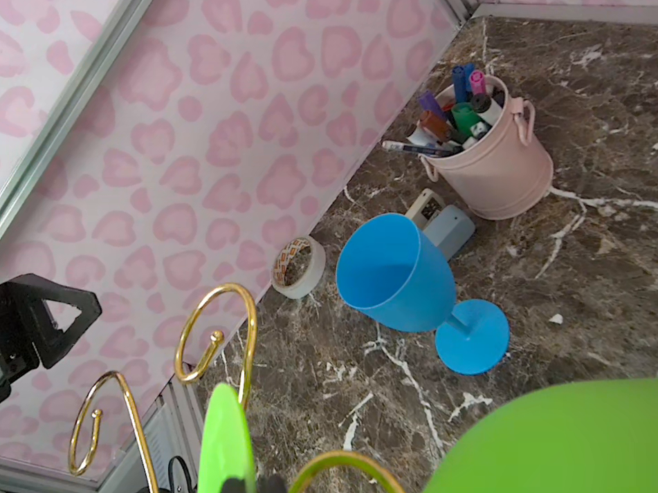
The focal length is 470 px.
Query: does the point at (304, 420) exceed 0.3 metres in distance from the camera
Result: yes
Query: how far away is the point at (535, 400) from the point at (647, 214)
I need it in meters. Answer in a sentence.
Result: The point at (535, 400) lies at a distance from the point at (647, 214) of about 0.382 metres.
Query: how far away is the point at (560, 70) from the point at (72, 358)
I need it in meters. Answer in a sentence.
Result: As the crow flies, the point at (72, 358) to the point at (560, 70) is 0.786 metres.
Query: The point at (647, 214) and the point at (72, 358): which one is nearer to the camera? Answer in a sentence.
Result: Looking at the point at (647, 214) and the point at (72, 358), what sits nearer the lens is the point at (647, 214).
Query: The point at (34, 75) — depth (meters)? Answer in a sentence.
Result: From where the picture was taken, the point at (34, 75) is about 0.531 metres away.
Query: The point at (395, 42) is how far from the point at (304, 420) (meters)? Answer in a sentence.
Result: The distance separating the point at (304, 420) and the point at (395, 42) is roughly 0.550 metres.
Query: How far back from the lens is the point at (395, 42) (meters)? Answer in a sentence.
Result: The depth of the point at (395, 42) is 0.761 metres.
